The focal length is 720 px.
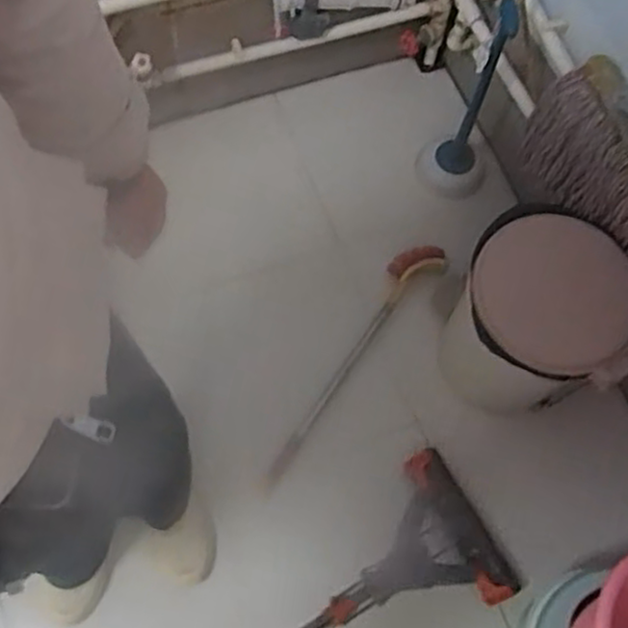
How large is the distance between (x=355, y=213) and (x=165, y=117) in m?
0.437

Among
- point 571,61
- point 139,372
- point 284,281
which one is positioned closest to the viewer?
point 139,372

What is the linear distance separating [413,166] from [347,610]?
937 mm

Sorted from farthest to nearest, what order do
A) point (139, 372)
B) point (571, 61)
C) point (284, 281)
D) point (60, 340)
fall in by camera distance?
point (284, 281)
point (571, 61)
point (139, 372)
point (60, 340)

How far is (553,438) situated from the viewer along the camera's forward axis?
1.314 metres

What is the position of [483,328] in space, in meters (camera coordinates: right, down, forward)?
(0.255, 0.023, 1.095)

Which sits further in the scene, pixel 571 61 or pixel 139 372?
pixel 571 61

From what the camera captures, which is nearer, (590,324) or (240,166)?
(590,324)

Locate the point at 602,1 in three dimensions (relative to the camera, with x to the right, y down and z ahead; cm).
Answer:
(43.9, -47.6, 111.9)

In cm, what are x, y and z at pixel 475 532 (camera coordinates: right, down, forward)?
(27.6, 37.3, 123.0)

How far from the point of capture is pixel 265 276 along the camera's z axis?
1371mm

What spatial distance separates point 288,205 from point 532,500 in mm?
715

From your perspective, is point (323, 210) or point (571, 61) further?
point (323, 210)

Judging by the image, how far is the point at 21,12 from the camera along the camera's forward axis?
1.251 ft

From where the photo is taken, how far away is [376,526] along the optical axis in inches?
47.12

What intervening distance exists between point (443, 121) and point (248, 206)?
45.8 cm

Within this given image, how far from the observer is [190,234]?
1.368 meters

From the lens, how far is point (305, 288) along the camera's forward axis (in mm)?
1373

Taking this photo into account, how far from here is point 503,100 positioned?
146.7 cm

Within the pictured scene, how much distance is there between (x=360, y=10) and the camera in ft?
4.533

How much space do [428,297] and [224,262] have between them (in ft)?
1.290

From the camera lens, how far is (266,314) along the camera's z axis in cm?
135.4

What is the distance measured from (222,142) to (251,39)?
0.213m
